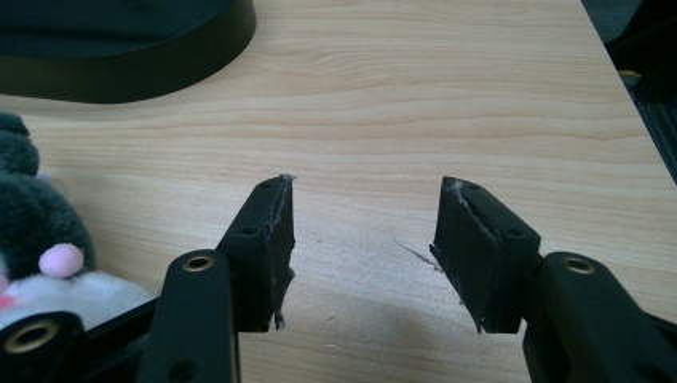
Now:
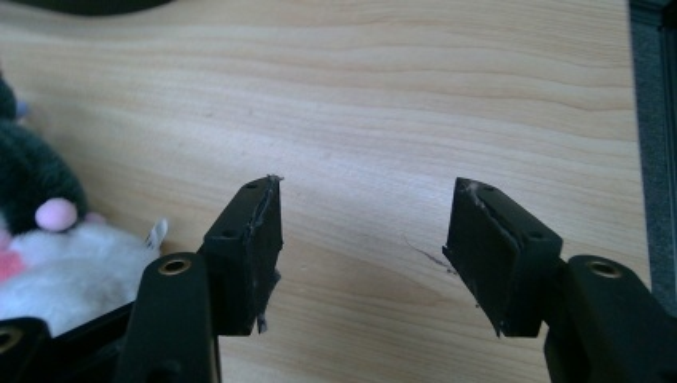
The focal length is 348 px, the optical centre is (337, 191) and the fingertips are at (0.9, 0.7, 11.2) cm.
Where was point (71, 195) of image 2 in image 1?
[79, 244]
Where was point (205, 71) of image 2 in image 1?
[220, 136]
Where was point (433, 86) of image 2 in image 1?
[443, 132]
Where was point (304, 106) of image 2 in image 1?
[318, 159]
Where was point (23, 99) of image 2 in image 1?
[46, 174]
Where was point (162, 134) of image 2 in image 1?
[177, 195]
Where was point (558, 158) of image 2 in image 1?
[584, 185]
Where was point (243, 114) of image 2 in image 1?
[258, 170]
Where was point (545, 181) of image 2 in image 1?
[575, 207]
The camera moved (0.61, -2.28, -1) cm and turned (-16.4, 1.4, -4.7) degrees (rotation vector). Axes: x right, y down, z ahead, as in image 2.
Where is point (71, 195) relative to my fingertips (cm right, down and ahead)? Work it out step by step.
Match in image 1: (79, 244)
Lens distortion: small
Without the rotation = (79, 244) rotated by (16.4, -1.4, 4.7) degrees = (64, 122)
Shift in y = 122 − 195 = -73 px
Pixels from centre = 122 − 191 = -69 px
Depth = (focal length × move down − pixels from centre × move ahead) ÷ shift = (348 × (-2.28) − (-69) × (-1)) ÷ (-73) = (-793.44 − 69) ÷ (-73) = -862.44 ÷ (-73) = 11.8 cm
Right of the camera = (x − centre x) × depth ÷ focal length = (71 − 337) × 11.8 ÷ 348 = -9.0 cm
Down from the camera = (y − centre y) × depth ÷ focal length = (195 − 191) × 11.8 ÷ 348 = 0.1 cm
From the fingertips = (right, down, depth) − fingertips = (-9.0, 0.1, 11.8) − (0.9, 0.7, 11.2) = (-9.9, -0.6, 0.6) cm
If I closed now, would that point be between the fingertips? no
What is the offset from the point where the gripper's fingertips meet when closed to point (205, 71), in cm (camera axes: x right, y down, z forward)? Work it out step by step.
Match in image 1: (220, 136)
Lens distortion: small
Without the rotation = (220, 136) rotated by (16.4, -1.4, 4.7) degrees = (208, 14)
Shift in y = 14 − 71 = -57 px
Pixels from centre = 14 − 191 = -177 px
Depth = (focal length × move down − pixels from centre × move ahead) ÷ shift = (348 × (-2.28) − (-177) × (-1)) ÷ (-57) = (-793.44 − 177) ÷ (-57) = -970.44 ÷ (-57) = 17.0 cm
Right of the camera = (x − centre x) × depth ÷ focal length = (205 − 337) × 17.0 ÷ 348 = -6.4 cm
Down from the camera = (y − centre y) × depth ÷ focal length = (71 − 191) × 17.0 ÷ 348 = -5.9 cm
From the fingertips = (right, down, depth) − fingertips = (-6.4, -5.9, 17.0) − (0.9, 0.7, 11.2) = (-7.3, -6.6, 5.8) cm
If I closed now, would that point be between the fingertips? no
